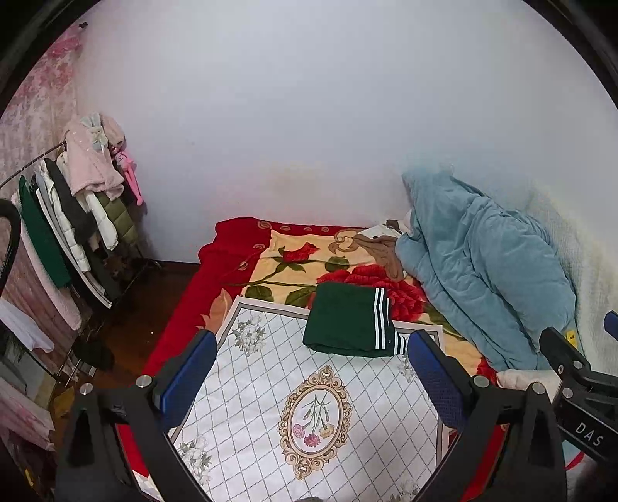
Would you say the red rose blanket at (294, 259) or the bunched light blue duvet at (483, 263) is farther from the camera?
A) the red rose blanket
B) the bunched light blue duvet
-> A
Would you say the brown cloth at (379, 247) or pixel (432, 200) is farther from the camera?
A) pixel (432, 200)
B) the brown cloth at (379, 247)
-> B
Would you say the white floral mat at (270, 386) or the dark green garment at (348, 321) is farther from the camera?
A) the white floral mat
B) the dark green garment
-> B
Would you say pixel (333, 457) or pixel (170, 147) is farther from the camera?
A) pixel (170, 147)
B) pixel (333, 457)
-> A
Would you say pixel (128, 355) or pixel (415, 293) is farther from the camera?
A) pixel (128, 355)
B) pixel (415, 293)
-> A
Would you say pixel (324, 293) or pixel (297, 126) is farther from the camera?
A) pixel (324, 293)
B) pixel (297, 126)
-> B
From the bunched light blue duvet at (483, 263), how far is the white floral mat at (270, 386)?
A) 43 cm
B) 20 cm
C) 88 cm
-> C
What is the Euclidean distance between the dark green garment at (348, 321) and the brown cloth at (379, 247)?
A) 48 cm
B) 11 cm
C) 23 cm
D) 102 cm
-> A
